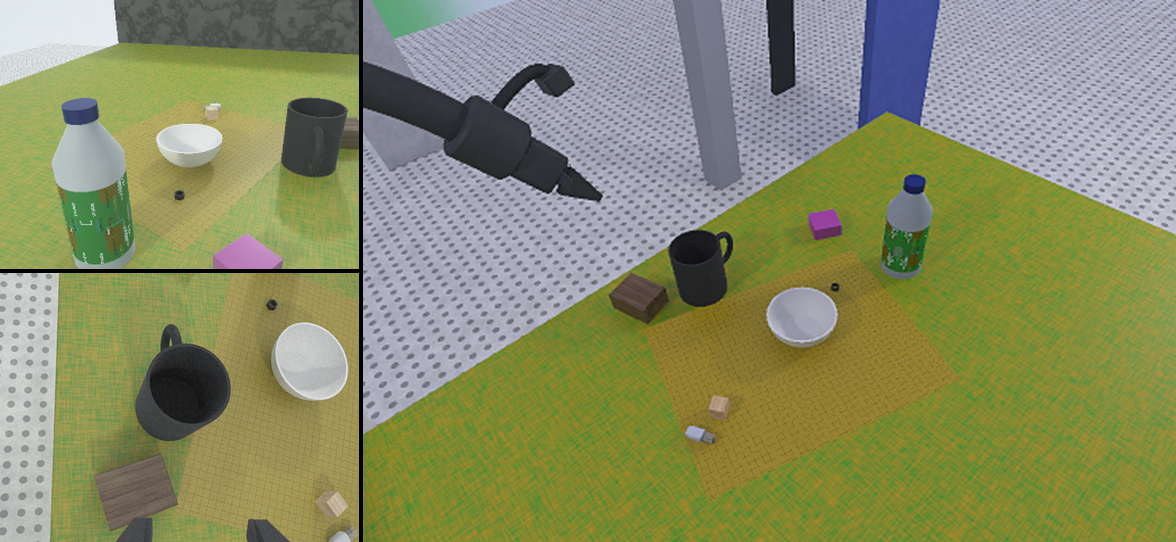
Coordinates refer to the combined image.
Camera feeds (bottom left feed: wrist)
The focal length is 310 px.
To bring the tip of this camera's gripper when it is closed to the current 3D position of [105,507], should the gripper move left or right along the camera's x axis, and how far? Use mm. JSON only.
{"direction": "left", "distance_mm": 77}

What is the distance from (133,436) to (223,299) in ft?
0.729

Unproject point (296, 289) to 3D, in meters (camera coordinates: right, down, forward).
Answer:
(0.170, -0.172, 0.455)

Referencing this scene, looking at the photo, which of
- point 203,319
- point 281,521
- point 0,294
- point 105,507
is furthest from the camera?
point 0,294

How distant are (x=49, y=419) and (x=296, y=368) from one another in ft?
3.185

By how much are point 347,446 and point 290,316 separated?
0.639ft

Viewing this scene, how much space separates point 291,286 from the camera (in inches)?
17.87

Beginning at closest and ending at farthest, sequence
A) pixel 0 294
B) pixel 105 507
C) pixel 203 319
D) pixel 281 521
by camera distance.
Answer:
pixel 105 507 → pixel 281 521 → pixel 203 319 → pixel 0 294

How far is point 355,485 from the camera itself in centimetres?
40.1

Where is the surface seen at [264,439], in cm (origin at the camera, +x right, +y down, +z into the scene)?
(10.5, 3.9, 38.6)

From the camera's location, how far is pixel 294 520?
370mm

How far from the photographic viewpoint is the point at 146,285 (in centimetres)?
39.7

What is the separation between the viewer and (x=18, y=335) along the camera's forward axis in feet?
3.905

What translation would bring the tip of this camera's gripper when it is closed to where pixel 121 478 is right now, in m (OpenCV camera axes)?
(-0.063, 0.024, 0.185)

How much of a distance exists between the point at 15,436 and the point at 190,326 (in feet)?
3.100

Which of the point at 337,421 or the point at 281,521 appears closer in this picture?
the point at 281,521

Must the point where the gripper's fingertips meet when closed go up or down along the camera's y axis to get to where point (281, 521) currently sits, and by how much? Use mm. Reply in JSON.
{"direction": "down", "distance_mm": 89}

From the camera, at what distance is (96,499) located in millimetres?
324

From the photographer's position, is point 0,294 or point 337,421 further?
point 0,294

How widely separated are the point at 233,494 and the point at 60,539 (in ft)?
0.621

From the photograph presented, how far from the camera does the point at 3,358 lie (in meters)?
1.159

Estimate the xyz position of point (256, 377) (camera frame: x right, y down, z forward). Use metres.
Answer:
(0.100, -0.039, 0.404)

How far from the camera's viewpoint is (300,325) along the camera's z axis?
1.280ft

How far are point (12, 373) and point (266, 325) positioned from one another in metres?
1.034

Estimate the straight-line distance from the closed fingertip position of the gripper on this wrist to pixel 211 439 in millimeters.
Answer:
253

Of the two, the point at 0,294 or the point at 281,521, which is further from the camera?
the point at 0,294

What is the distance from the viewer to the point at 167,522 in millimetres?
335
